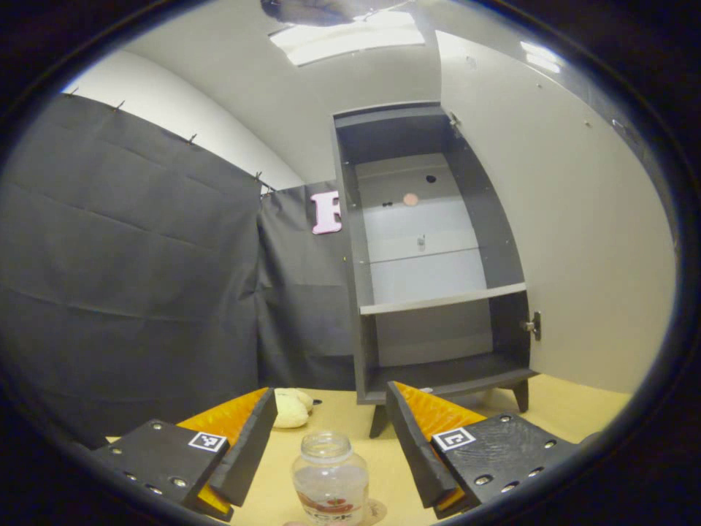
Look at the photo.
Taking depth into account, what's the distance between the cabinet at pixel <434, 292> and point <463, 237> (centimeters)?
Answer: Approx. 23.1 centimeters.
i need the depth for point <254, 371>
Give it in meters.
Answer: Approx. 0.947 meters.
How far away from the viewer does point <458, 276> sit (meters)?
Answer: Approx. 0.682 meters.
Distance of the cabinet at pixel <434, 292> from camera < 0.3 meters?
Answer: No.
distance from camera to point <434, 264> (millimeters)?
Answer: Approx. 707 millimeters.
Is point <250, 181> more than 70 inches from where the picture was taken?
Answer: No.
